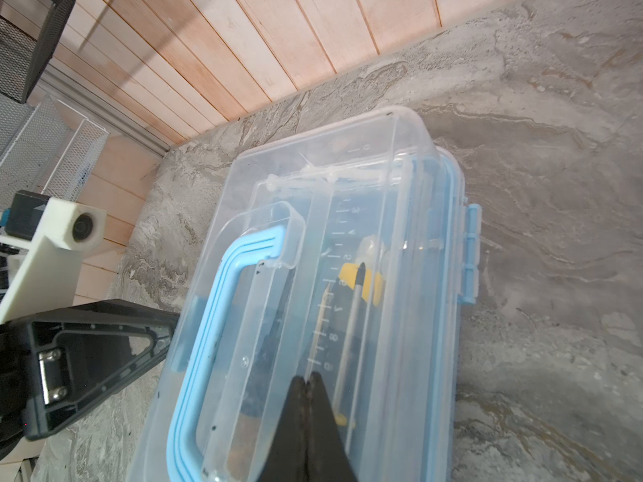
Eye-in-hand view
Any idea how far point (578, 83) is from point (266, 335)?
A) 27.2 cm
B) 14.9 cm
A
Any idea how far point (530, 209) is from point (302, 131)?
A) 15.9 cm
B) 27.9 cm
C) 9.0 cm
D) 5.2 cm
B
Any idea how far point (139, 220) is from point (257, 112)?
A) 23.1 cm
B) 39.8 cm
B
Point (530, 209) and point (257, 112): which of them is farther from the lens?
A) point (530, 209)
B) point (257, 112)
B
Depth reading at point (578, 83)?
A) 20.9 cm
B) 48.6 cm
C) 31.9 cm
A
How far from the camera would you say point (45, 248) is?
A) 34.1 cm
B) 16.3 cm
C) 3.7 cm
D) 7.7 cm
B
